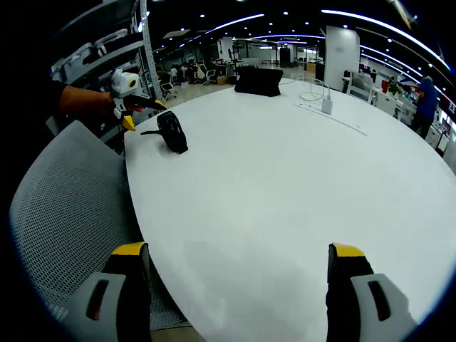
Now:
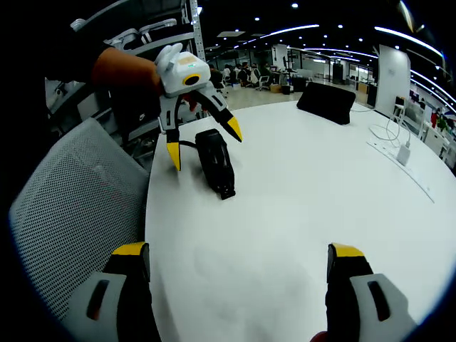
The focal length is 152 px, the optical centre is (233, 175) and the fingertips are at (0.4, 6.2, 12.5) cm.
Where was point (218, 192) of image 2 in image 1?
[177, 151]
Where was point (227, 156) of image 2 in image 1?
[179, 125]
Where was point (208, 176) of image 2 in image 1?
[168, 142]
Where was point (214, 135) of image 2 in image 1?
[168, 113]
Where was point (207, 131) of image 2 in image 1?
[164, 113]
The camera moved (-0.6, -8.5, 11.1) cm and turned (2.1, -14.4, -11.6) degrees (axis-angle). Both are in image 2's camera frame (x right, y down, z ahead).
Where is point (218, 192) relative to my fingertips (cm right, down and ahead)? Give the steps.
In image 1: (177, 151)
Lens distortion: small
With the camera's turn undone = (177, 151) rotated by (-2.1, 14.4, 11.6) degrees = (222, 151)
Disparity in y = 151 - 192 = -41 px
Pixels from centre = 151 - 175 = -24 px
Depth = (focal length × move down - pixels from centre × move ahead) / disparity = (152 × (-8.5) - (-24) × 11.1) / (-41) = (-1292 - (-266.4)) / (-41) = -1025.6 / (-41) = 25.0 cm
Right of the camera = (x - centre x) × depth / focal length = (218 - 233) × 25.0 / 152 = -2.5 cm
Down from the camera = (y - centre y) × depth / focal length = (192 - 175) × 25.0 / 152 = 2.8 cm
Offset = (right, down, depth) - fingertips = (-2.5, 2.8, 25.0) - (0.4, 6.2, 12.5) = (-2.9, -3.4, 12.5) cm
Between the fingers? no
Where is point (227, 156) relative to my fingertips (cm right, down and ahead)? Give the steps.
In image 1: (179, 125)
Lens distortion: too large to triangulate
Estimated depth ≈ 23.2 cm
Right of the camera = (x - centre x) × depth / focal length = (227 - 233) × 23.2 / 152 = -0.9 cm
Down from the camera = (y - centre y) × depth / focal length = (156 - 175) × 23.2 / 152 = -2.9 cm
Offset = (right, down, depth) - fingertips = (-0.9, -2.9, 23.2) - (0.4, 6.2, 12.5) = (-1.3, -9.1, 10.7) cm
Between the fingers? no
